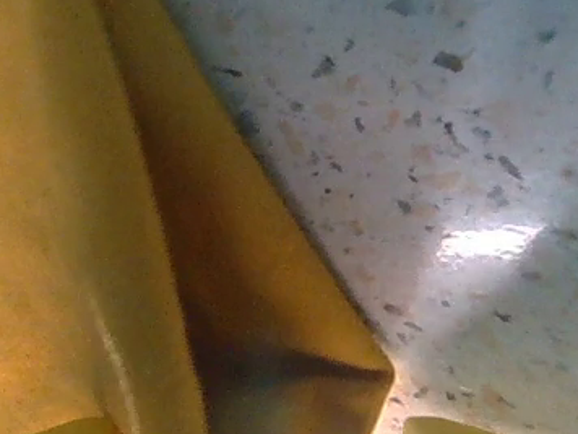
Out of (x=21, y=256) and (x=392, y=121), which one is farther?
(x=21, y=256)

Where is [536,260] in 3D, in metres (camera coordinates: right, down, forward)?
(0.028, 0.005, 0.074)

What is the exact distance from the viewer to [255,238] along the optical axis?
0.285ft

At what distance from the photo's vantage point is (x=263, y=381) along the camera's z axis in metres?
0.096

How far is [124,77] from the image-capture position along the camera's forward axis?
7.8cm

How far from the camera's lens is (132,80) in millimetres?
78

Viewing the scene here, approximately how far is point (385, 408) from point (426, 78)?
0.190 ft

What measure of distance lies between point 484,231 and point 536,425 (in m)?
0.033

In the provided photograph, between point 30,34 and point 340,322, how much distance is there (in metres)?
0.056

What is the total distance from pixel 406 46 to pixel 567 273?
0.103 feet

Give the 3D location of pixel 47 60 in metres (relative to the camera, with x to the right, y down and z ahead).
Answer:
(-0.029, -0.019, 0.075)

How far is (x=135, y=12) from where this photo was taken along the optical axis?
7.4cm

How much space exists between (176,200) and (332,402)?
0.123 feet

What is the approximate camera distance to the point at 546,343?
8.0 cm

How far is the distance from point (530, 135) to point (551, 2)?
0.014 m

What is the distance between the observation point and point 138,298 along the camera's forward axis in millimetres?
80

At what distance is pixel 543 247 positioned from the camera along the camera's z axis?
0.072 meters

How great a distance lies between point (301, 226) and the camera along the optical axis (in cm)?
8.7

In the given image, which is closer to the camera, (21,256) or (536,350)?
(536,350)

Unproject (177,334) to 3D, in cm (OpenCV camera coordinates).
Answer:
(-1.5, 1.5, 8.2)

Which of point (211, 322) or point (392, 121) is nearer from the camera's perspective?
point (392, 121)
